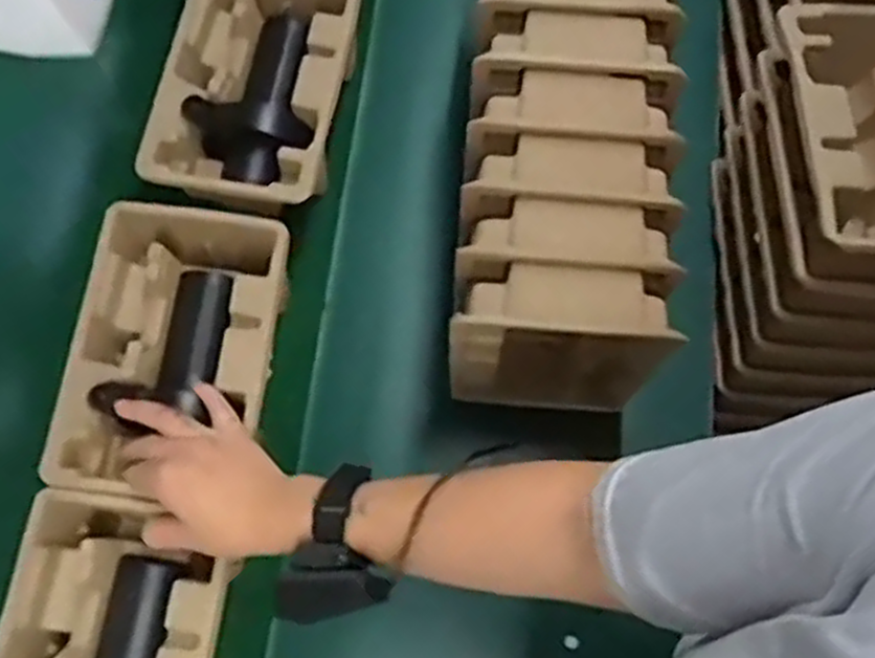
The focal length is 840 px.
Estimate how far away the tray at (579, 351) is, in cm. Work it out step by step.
Edges: (448, 325), (685, 341)
Physical size ≈ 17.6 cm
Size in pixels = √((685 − 448)² + (341 − 325)²) = 238 px
Distance = focal length × physical size ÷ size in pixels = 840 × 17.6 ÷ 238 = 62.1 cm
